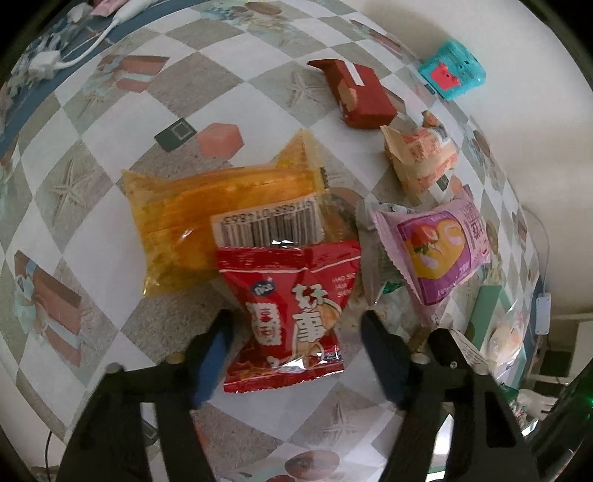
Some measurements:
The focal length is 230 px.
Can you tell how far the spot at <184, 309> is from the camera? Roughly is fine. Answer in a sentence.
The spot at <184, 309> sits 11cm from the camera.
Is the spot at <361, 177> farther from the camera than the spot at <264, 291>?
Yes.
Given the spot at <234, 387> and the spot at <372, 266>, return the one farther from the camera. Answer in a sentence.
Out of the spot at <234, 387> and the spot at <372, 266>, the one further from the camera is the spot at <372, 266>.
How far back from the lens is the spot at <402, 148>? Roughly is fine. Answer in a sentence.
The camera sees the spot at <402, 148> at a depth of 14cm.
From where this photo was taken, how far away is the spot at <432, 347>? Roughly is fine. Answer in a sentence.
The photo places the spot at <432, 347> at a depth of 13cm.
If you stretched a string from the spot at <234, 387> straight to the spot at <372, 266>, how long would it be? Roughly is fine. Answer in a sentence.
The straight-line distance between the spot at <234, 387> and the spot at <372, 266> is 11cm.
